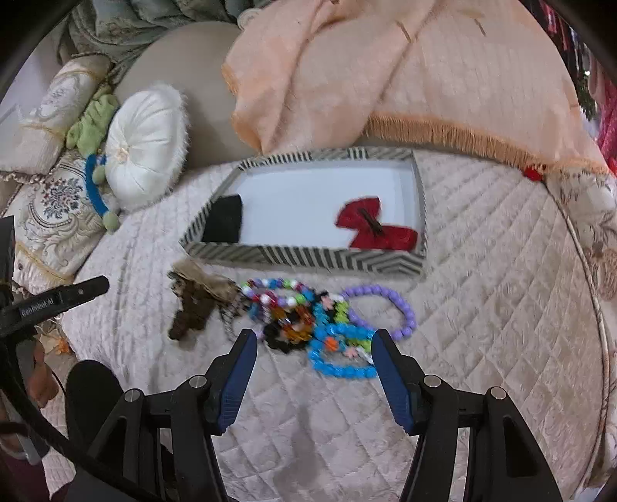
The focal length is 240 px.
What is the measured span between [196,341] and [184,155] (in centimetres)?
47.8

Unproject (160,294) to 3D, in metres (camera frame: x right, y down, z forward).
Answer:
(-0.229, 0.030, 0.310)

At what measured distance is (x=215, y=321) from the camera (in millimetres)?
258

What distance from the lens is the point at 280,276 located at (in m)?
0.279

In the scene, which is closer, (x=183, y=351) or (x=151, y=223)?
(x=183, y=351)

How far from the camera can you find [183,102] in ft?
1.435

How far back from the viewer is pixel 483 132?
307 mm

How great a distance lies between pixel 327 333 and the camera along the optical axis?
0.190m

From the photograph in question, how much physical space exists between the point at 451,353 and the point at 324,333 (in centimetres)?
11.9

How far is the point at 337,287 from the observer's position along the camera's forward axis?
25.2 cm

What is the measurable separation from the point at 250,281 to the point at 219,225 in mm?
118

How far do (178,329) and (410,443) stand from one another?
259 mm

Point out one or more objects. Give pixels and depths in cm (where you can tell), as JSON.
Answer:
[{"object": "round white cushion", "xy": [144, 148], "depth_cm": 43.9}, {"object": "striped box", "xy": [308, 257], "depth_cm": 25.8}, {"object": "black bow", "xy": [223, 224], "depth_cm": 32.2}, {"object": "brown bow", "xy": [191, 309], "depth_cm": 25.7}, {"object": "red bow", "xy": [376, 228], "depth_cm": 26.2}, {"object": "peach fringed blanket", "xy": [405, 77]}]

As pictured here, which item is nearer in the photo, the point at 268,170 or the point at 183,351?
the point at 183,351

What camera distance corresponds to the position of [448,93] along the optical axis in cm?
28.0

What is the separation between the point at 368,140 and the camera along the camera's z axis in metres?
0.417

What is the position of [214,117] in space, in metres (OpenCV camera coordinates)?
(-0.259, -0.422, 0.501)

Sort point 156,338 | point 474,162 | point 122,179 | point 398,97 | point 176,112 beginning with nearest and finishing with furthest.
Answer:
point 156,338, point 398,97, point 474,162, point 176,112, point 122,179
